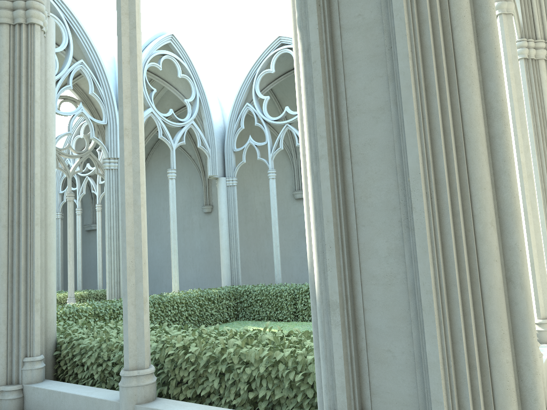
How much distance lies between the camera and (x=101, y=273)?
17.3m

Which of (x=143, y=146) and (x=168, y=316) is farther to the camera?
(x=168, y=316)

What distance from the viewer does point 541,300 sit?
442 centimetres

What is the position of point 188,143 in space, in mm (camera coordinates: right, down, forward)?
(-3605, -2588, 20046)

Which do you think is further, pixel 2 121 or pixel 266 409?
pixel 2 121

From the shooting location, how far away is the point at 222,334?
4.25m

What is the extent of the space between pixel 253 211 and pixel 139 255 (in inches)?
606

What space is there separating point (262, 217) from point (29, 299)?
14.5 meters

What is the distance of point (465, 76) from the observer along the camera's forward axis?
2018 mm

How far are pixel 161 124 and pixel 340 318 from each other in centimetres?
1086

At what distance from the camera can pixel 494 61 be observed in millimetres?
2054

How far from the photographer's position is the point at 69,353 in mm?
4307

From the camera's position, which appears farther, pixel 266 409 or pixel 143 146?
pixel 143 146

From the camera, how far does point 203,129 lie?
13.9 meters

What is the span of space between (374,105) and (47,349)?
3802mm

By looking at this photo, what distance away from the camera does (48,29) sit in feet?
15.6

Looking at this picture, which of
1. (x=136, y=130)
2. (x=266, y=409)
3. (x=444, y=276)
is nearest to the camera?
(x=444, y=276)

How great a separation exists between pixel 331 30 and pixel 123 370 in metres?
2.57

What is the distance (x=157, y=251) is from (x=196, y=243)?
2465mm

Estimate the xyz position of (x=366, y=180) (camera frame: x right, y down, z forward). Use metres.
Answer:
(0.42, -0.11, 2.12)

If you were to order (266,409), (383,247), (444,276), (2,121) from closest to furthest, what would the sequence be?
(444,276) → (383,247) → (266,409) → (2,121)

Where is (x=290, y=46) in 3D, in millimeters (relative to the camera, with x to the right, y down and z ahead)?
(463, -4360, 13041)

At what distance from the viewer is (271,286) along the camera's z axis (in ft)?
39.9
